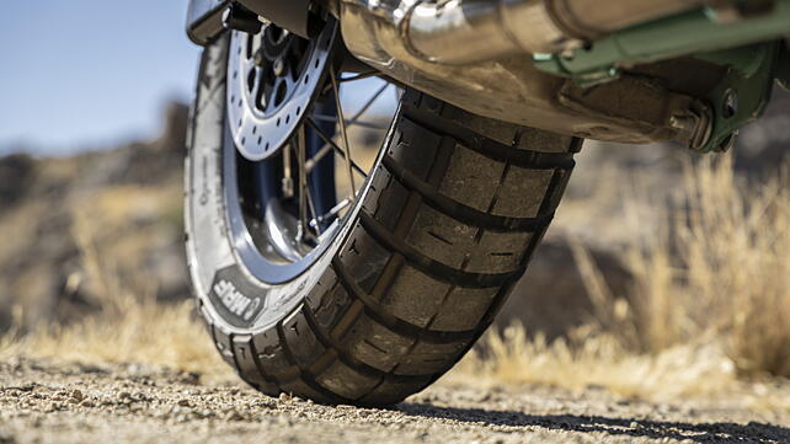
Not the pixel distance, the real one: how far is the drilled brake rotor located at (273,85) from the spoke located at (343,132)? about 0.18 metres
